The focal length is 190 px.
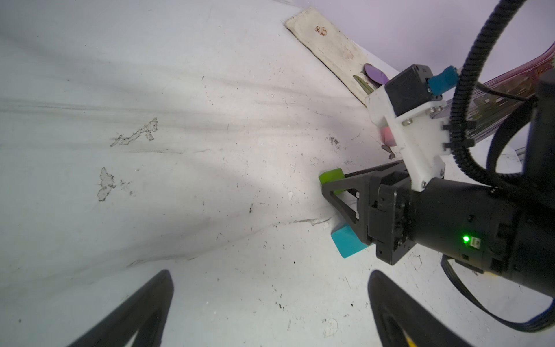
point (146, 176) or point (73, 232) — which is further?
point (146, 176)

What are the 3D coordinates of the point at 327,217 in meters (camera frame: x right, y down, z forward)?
(0.068, 0.055, 0.243)

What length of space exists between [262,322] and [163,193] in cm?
14.1

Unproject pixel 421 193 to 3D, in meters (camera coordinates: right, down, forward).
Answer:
(0.123, 0.017, 0.161)

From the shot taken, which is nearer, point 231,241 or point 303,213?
point 231,241

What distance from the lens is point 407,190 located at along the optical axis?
0.161 meters

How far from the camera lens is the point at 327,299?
7.99 inches

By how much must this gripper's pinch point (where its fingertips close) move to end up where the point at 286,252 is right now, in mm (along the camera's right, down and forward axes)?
(16, 29, 111)

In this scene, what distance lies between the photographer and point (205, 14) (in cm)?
29.9

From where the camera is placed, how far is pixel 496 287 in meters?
0.320

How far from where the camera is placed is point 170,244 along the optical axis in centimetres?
16.9

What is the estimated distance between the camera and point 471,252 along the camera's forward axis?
5.29 inches

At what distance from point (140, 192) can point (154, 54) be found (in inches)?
6.47

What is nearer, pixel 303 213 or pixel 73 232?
pixel 73 232

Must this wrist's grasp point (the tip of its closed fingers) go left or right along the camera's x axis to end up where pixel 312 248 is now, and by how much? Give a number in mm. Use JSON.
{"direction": "right", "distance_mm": 45}

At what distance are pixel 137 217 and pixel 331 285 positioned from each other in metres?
0.199

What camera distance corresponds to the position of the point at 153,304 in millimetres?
80

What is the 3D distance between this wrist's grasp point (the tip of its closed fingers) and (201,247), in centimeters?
10.5

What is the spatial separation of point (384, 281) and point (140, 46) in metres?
0.313

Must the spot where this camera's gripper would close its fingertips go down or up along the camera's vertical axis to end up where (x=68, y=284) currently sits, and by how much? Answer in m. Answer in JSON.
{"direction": "down", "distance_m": 0.024}

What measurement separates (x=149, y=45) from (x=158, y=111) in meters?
0.092

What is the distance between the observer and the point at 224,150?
22.3 cm

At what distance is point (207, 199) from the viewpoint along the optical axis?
19.5 cm

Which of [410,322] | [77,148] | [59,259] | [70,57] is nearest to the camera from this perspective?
[410,322]

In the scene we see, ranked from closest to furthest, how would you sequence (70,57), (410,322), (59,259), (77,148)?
1. (410,322)
2. (59,259)
3. (77,148)
4. (70,57)

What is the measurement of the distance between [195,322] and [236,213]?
8.8 centimetres

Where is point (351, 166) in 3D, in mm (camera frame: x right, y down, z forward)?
(120, -6, 296)
